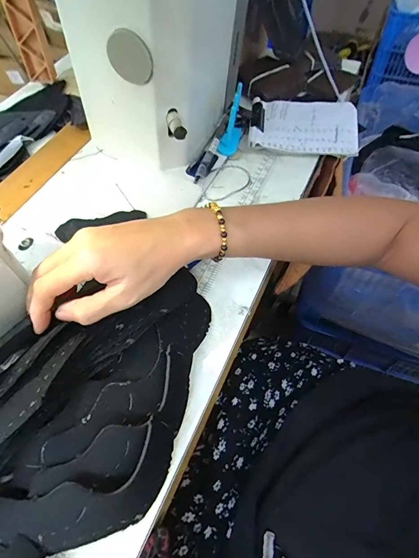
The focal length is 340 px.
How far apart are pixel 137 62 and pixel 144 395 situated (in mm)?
305

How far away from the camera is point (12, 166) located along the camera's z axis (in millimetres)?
482

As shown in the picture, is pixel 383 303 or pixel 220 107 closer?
pixel 220 107

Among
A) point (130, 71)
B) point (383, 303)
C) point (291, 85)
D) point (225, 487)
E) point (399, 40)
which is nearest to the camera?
point (130, 71)

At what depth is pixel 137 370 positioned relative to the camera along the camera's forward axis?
0.918ft

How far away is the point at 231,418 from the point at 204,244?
30.4 cm

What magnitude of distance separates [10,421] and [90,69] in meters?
0.344

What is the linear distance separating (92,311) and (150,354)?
0.070 m

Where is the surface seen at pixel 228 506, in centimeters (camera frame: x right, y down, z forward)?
(2.2, 26.8, 39.6)

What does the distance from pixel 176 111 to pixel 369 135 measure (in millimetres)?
994

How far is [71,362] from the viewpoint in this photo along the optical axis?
0.269 m

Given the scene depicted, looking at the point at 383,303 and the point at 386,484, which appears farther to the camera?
the point at 383,303

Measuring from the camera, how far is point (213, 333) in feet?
1.061

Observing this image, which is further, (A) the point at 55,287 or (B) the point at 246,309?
(B) the point at 246,309

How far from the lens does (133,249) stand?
0.795ft

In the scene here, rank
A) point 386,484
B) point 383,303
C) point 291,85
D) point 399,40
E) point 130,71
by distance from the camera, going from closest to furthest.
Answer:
1. point 386,484
2. point 130,71
3. point 291,85
4. point 383,303
5. point 399,40

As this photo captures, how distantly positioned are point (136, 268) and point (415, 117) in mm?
1257

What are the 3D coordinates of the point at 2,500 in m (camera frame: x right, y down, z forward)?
(-0.148, 0.158, 0.240)

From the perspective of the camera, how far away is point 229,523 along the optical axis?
38.1 centimetres

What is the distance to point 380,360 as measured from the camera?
0.932 meters

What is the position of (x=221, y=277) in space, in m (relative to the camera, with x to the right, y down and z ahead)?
(0.013, -0.002, 0.365)

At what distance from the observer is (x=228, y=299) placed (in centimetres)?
34.5

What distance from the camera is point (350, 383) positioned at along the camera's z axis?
44.7cm
